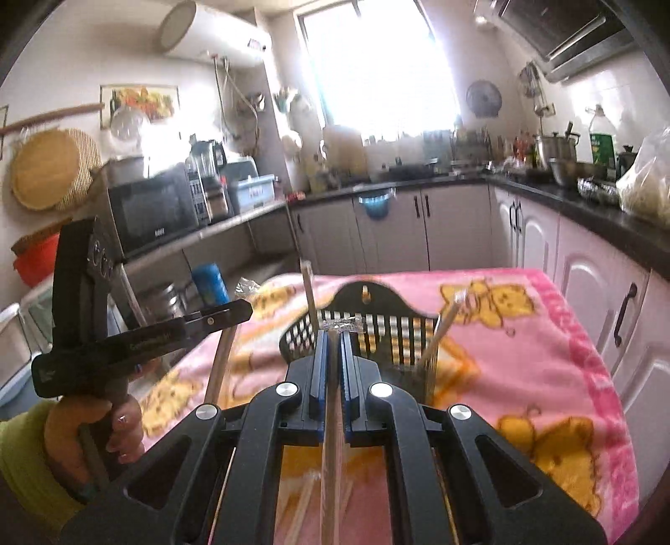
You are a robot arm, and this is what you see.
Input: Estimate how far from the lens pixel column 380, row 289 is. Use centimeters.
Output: about 28.4 cm
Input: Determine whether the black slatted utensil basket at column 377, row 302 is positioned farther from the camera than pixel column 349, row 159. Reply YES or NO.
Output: NO
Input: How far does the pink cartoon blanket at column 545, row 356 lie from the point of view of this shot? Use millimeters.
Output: about 270 mm
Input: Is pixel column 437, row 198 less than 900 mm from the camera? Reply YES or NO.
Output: NO
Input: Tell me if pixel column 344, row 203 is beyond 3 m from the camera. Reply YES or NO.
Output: NO
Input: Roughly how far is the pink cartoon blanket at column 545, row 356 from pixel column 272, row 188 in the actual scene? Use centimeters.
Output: about 163.4 cm
